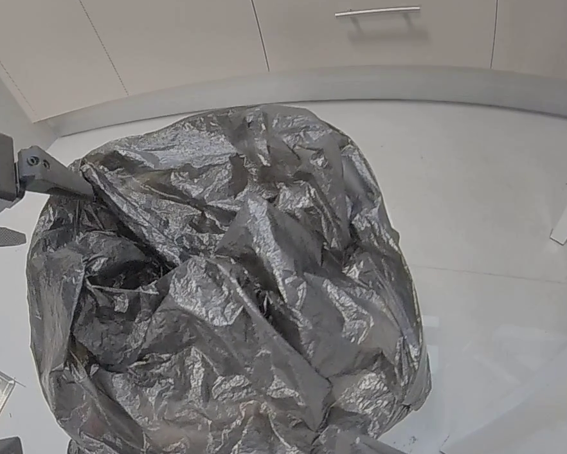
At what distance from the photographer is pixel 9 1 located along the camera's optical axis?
57.1 cm

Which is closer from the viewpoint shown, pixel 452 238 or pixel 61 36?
pixel 452 238

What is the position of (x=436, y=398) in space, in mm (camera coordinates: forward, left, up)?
(354, -185, -184)

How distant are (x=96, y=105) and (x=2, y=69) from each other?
0.321 metres

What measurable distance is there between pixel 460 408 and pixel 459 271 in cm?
19.0

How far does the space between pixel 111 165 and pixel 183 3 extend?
0.560 meters

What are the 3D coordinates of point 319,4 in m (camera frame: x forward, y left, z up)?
(0.599, -0.090, 0.416)

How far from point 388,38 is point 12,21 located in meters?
0.889

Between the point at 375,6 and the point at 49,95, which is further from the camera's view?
the point at 49,95

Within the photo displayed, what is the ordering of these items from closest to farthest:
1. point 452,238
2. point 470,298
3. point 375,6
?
point 470,298 → point 452,238 → point 375,6

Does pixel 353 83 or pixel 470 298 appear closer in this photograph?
pixel 470 298

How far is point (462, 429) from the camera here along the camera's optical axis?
1.068ft

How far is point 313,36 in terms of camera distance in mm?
651

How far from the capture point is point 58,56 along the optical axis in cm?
70.4

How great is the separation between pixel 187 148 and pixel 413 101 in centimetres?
68.7

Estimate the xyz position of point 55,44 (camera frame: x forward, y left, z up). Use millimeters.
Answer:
(675, 539, 499)

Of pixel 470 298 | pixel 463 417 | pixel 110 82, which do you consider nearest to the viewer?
pixel 463 417

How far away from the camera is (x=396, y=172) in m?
0.618

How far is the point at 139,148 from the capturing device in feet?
0.829

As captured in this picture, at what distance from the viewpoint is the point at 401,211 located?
0.554 meters

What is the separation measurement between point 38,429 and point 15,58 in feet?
3.151

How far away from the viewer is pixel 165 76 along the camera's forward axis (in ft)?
2.455

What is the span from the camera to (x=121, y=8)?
618mm
